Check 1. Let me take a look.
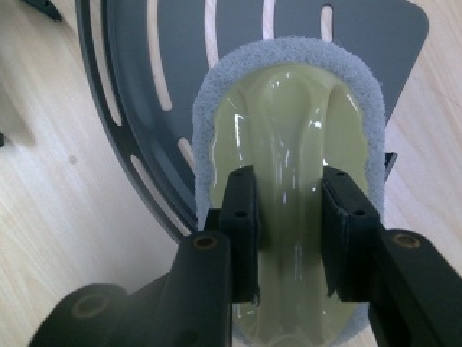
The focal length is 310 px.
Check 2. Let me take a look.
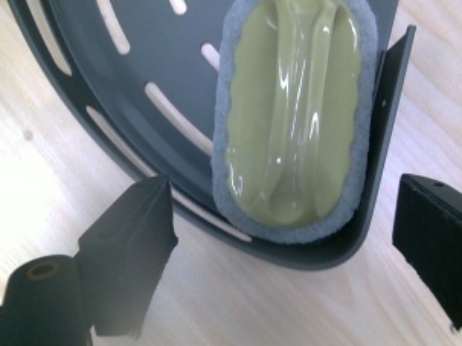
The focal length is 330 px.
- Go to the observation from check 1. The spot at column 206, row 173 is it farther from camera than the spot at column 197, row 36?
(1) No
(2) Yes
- 1
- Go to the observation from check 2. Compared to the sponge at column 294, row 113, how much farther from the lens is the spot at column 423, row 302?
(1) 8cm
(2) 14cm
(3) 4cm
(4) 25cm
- 3
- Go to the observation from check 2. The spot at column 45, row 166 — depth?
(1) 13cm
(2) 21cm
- 2
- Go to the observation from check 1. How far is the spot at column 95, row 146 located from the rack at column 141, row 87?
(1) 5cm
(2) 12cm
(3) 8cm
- 1
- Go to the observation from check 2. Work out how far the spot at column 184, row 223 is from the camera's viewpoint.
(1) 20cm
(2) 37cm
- 1
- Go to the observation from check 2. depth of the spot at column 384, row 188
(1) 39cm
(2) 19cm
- 2
